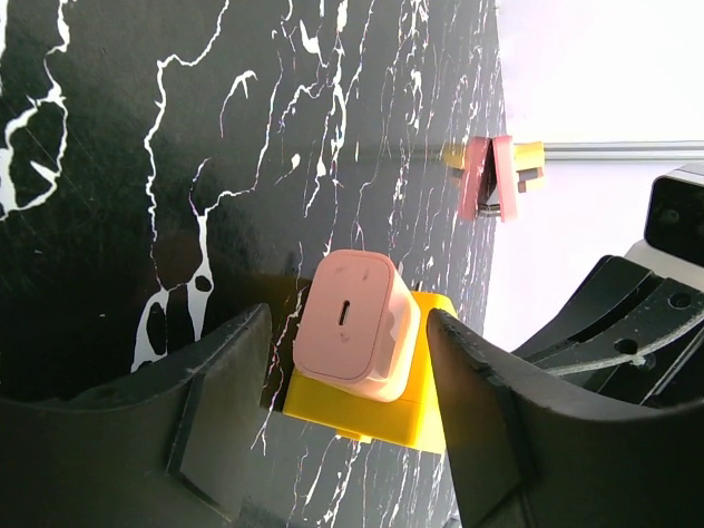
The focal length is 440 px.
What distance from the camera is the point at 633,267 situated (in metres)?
0.21

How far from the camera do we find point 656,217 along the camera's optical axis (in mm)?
220

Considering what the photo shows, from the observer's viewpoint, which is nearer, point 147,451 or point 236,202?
point 147,451

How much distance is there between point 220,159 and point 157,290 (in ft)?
0.14

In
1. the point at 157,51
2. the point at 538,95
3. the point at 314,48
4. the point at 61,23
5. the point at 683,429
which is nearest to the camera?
the point at 683,429

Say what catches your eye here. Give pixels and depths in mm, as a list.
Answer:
- yellow socket (381, 413): 158 mm
- pink plug (353, 325): 132 mm

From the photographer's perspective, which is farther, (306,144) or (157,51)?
(306,144)

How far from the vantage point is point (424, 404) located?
157 millimetres

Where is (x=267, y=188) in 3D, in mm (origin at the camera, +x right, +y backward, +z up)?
(-30, -156, 27)

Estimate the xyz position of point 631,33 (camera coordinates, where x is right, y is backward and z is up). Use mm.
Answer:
(387, -596, 319)

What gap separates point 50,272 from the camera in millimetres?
90

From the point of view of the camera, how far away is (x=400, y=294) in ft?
0.47

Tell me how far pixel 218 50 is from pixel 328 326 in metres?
0.09

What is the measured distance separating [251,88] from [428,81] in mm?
224

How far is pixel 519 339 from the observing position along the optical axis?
79.9 cm

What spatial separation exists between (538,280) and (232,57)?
79.4cm

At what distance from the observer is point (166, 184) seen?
115mm

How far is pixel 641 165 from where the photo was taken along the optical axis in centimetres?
81.3
